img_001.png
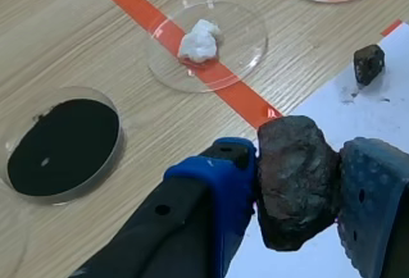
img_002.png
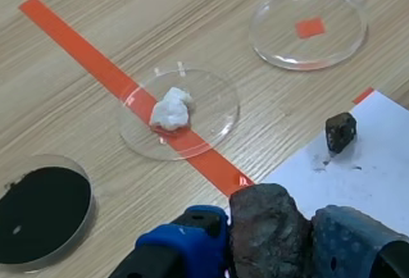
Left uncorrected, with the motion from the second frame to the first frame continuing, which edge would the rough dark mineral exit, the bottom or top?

top

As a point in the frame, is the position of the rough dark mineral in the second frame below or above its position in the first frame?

below

